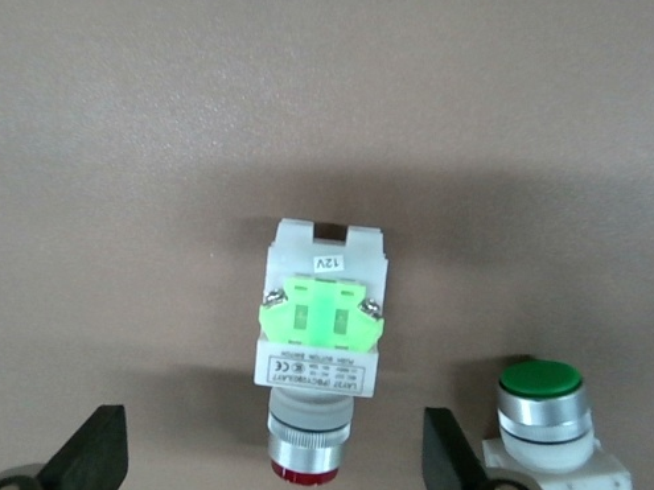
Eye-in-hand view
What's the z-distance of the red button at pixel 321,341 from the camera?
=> Roughly 0.157m.
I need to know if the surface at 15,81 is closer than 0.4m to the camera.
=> yes
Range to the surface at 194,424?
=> Approximately 0.189m.
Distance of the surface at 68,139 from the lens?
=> Close to 0.173m.
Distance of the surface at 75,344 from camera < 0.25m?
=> yes
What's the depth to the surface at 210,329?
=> I'd say 0.183m.
